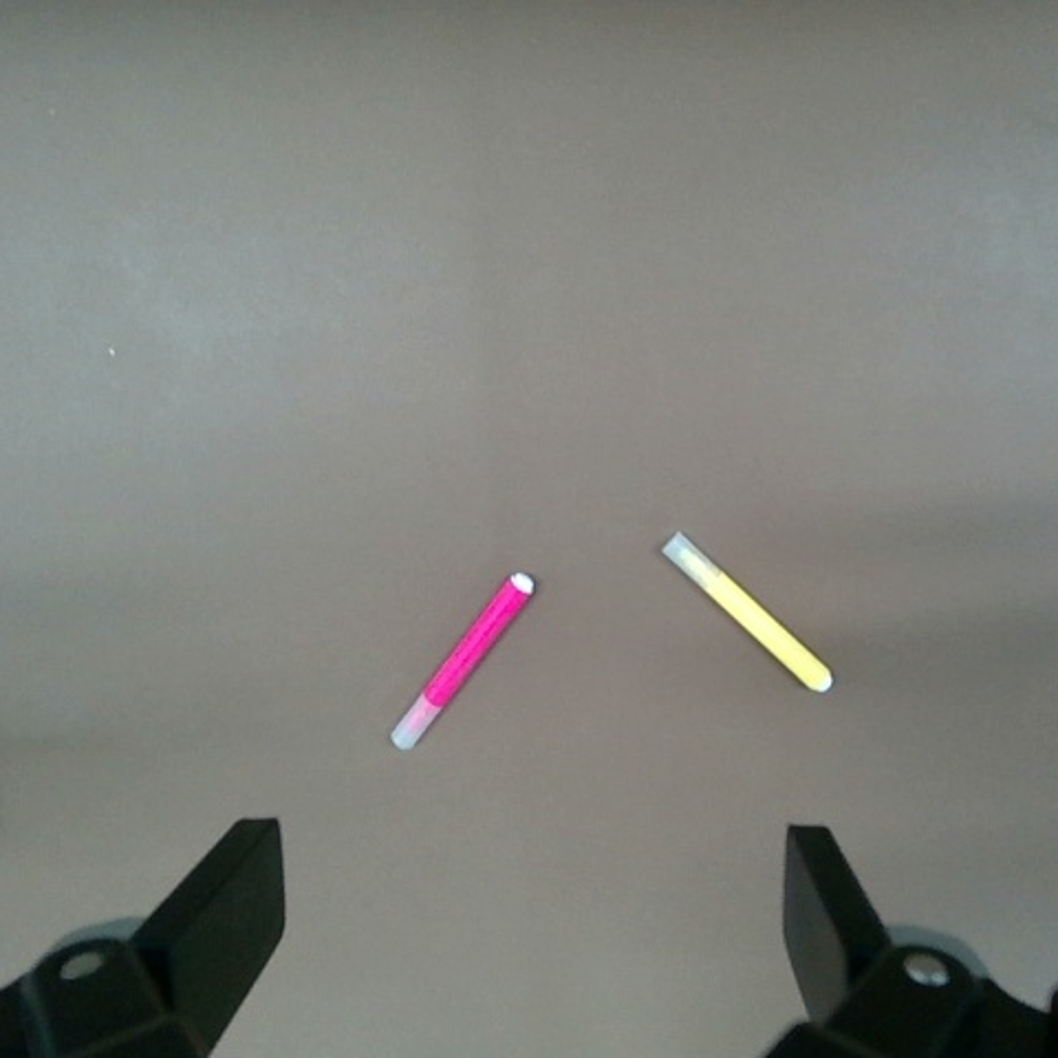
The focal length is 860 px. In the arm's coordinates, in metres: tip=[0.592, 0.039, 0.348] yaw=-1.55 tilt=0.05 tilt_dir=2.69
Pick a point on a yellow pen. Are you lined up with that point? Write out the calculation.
Yellow pen: pixel (684, 552)
Where the gripper would land: (586, 540)
Gap right in the picture ≈ 0.058 m
Gap up in the picture ≈ -0.006 m
Picture right, in the arm's axes = (cos(yaw), sin(yaw)) = (cos(-1.55), sin(-1.55)) = (0.021, -1.000)
Picture up, in the arm's axes = (-sin(yaw), cos(yaw)) = (1.000, 0.021)
Move = gap right · picture right + gap up · picture up = 0.058 · (0.021, -1.000) + (-0.006) · (1.000, 0.021) = (-0.005, -0.058) m
Goal = tip + move = (0.592, 0.039) + (-0.005, -0.058) = (0.587, -0.019) m
Distance to move = √((-0.005)² + (-0.058)²) = 0.058 m
Lined up (within 0.02 m)? 0.058 ≥ 0.02, so no
